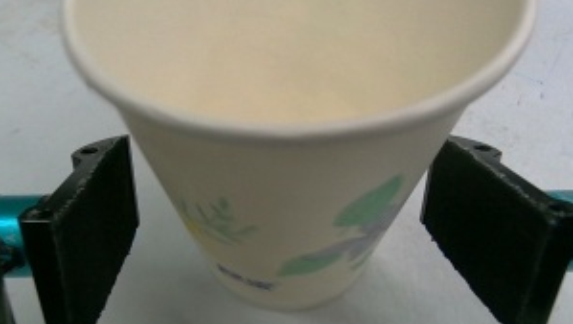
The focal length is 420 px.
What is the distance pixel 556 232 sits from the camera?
0.236 ft

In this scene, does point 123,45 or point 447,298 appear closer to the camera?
point 123,45

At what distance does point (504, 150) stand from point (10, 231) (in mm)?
152

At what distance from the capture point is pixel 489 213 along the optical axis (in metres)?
0.09

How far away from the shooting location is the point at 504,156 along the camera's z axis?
0.15 meters

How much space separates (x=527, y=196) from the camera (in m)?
0.08

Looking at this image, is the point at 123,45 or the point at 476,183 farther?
the point at 476,183

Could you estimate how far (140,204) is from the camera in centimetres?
13.5

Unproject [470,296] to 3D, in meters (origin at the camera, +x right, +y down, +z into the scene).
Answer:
(0.051, 0.038, 0.120)

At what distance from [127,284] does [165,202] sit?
3.0 centimetres

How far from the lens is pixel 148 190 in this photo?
0.14 metres

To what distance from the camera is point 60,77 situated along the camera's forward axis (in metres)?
0.17

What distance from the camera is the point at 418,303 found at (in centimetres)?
11.8

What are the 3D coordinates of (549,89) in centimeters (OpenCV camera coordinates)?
(10.3, -2.8, 17.5)

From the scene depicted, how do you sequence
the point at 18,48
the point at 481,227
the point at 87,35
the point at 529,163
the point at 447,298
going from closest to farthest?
1. the point at 87,35
2. the point at 481,227
3. the point at 447,298
4. the point at 529,163
5. the point at 18,48

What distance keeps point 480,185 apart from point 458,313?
4.7 cm

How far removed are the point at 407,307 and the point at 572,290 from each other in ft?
0.15
